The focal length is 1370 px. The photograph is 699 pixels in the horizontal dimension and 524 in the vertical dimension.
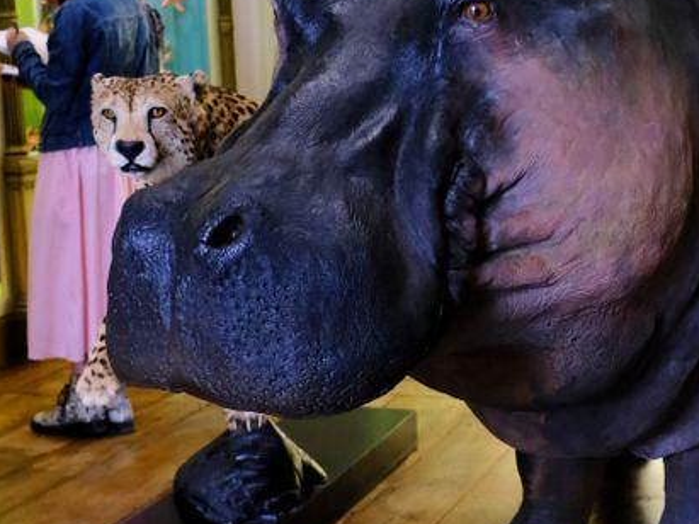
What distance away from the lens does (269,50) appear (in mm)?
6550

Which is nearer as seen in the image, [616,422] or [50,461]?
[616,422]

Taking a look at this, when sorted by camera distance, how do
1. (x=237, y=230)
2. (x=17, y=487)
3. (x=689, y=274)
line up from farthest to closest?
(x=17, y=487), (x=689, y=274), (x=237, y=230)

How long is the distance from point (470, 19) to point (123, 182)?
7.87 ft

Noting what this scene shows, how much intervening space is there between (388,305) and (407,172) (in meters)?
0.15

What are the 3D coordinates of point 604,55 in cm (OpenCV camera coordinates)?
(28, -22, 148)

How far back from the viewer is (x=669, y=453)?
76.7 inches

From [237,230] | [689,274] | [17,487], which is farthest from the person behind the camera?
[17,487]

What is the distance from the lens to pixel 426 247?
141 centimetres

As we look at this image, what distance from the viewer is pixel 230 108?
338 centimetres

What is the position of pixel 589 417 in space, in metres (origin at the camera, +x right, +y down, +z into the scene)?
(0.32, 0.21, 1.82)

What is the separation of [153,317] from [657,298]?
1.98 ft

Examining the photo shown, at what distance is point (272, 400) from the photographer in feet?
4.45

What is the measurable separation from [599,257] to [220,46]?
17.0 ft

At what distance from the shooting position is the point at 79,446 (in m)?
3.58

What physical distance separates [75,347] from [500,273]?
2507mm

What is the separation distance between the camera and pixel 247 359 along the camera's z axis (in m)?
1.34

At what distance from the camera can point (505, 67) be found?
4.73ft

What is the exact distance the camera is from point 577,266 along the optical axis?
148 centimetres

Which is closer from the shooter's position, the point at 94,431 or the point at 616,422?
the point at 616,422

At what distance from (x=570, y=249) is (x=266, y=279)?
0.35 m

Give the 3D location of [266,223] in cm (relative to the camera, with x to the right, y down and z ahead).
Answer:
(-8, -4, 133)

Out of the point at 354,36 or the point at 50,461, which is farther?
the point at 50,461
